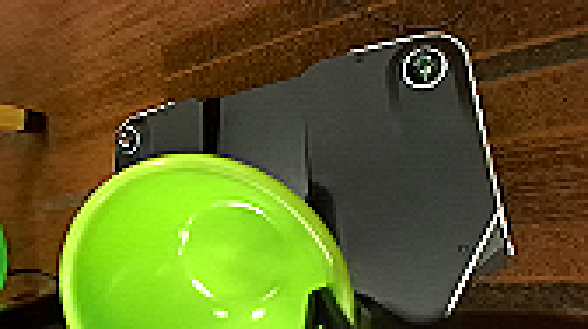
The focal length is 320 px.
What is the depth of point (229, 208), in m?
0.164
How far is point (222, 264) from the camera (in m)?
0.163
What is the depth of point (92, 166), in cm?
106.3
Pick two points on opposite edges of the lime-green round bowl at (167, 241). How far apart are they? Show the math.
True size ≈ 11.8 cm
Edges: (68, 241), (330, 241)
Size in pixels = 330 - 68 = 262 px
